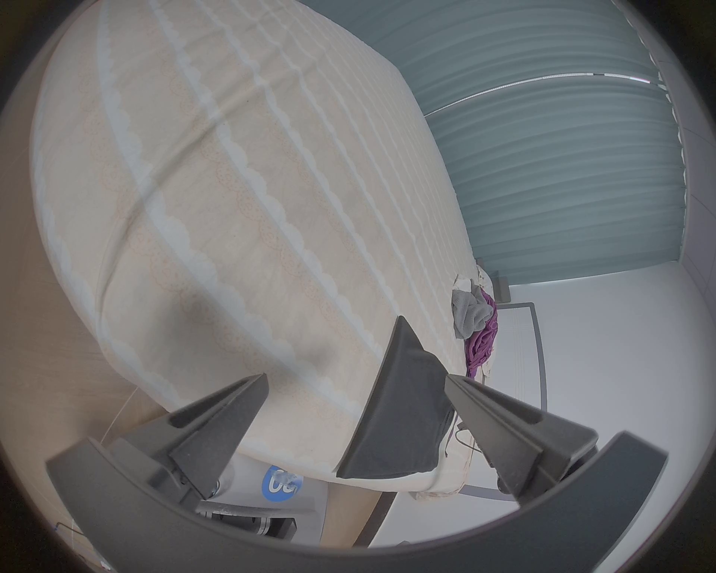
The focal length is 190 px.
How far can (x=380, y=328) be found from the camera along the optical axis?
9.76 inches

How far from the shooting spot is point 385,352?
0.250 metres

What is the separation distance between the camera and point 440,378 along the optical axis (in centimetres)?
38.0

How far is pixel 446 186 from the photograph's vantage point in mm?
870

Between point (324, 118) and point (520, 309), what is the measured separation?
189.6 cm

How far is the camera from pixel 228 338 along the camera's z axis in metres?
0.111

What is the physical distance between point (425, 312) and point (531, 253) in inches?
69.02

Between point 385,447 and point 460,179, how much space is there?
67.31 inches

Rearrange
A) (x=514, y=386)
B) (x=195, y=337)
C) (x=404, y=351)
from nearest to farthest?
1. (x=195, y=337)
2. (x=404, y=351)
3. (x=514, y=386)

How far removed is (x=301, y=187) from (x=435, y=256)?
1.317 ft

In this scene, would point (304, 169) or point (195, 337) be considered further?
point (304, 169)

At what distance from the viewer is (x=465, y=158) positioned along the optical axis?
46.54 inches

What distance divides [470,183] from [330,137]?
1550 millimetres

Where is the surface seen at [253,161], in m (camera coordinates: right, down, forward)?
(-0.088, -0.105, 0.133)

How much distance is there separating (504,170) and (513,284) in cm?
110.6

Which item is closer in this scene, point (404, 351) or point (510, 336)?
point (404, 351)

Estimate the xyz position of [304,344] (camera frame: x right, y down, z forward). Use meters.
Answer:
(-0.045, 0.049, 0.158)

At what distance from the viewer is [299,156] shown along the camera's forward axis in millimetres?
172

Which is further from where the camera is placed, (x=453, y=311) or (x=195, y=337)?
(x=453, y=311)

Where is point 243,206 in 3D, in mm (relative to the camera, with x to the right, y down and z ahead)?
(-87, -61, 127)

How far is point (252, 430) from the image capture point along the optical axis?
0.359ft

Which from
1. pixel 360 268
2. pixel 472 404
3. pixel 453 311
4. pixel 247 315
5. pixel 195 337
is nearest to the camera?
pixel 472 404

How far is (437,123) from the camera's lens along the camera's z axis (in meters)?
1.092
